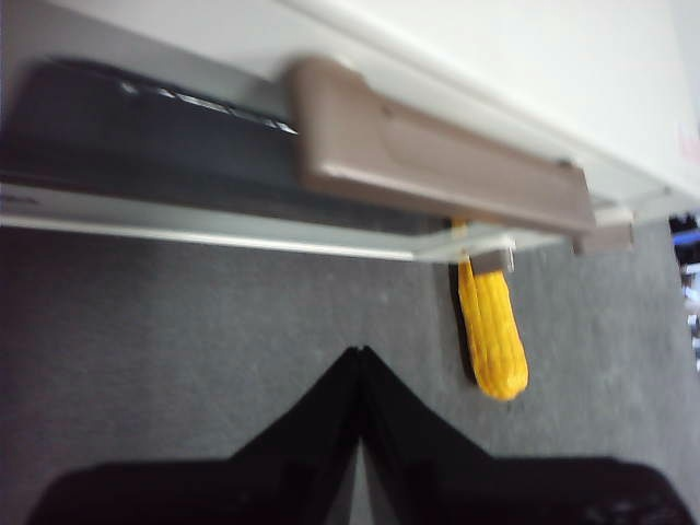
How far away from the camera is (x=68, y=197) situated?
0.197 metres

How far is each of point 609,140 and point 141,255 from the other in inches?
8.72

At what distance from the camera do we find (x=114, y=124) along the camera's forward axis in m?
0.156

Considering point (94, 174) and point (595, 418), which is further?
point (595, 418)

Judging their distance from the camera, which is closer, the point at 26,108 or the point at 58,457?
the point at 26,108

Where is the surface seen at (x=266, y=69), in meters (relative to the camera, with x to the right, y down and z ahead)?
(-0.020, -0.042, 0.108)

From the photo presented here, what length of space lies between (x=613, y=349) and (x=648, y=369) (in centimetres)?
12.2

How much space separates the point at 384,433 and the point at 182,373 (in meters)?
0.202

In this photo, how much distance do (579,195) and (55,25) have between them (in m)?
0.166

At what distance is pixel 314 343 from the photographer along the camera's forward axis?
32.4cm

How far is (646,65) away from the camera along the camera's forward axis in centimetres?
23.0

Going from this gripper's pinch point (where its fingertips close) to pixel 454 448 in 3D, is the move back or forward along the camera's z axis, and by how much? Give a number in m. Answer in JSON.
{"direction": "back", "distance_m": 0.043}

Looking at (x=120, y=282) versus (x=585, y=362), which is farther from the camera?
(x=585, y=362)

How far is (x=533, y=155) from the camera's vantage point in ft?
0.543

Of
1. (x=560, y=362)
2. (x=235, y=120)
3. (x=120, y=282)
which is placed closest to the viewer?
(x=235, y=120)

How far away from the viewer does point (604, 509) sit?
5.1 cm

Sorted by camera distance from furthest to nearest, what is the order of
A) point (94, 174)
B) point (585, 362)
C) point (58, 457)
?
point (585, 362)
point (58, 457)
point (94, 174)

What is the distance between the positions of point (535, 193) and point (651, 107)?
0.341 ft

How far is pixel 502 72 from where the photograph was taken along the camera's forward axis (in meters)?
0.134

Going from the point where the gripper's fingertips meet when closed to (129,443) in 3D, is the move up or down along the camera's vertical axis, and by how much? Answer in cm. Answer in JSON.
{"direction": "down", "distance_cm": 5.7}

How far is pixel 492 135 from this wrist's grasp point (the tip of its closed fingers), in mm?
82

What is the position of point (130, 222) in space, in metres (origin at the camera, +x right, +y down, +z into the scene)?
(-0.112, -0.020, 0.245)

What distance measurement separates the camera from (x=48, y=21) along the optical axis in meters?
0.089

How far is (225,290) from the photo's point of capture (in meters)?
0.287

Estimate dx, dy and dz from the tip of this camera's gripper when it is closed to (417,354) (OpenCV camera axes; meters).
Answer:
(0.045, 0.043, 0.267)

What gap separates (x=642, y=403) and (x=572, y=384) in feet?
0.663

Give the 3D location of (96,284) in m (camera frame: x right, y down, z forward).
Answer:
(-0.127, 0.010, 0.241)
